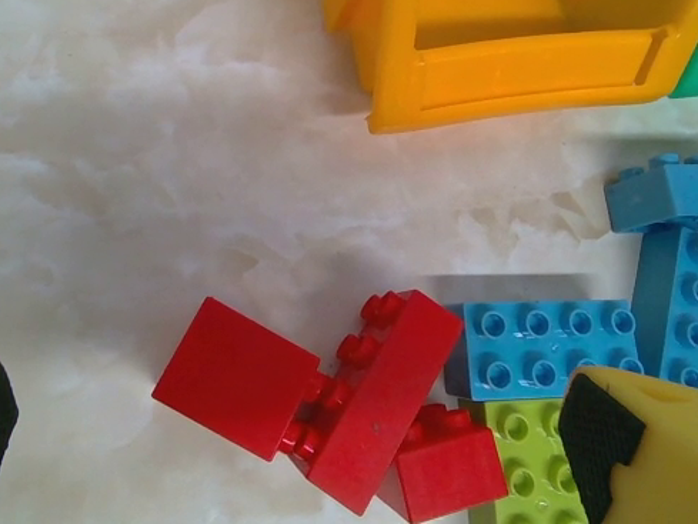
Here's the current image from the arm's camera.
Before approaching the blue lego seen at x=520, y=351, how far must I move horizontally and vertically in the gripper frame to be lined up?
7.9 centimetres to the right, 6.0 centimetres down
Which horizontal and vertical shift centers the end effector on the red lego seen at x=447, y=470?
4.8 centimetres to the right, 7.4 centimetres down
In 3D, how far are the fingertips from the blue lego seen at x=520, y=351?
12.4 centimetres
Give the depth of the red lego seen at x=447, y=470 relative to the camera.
16.2 centimetres
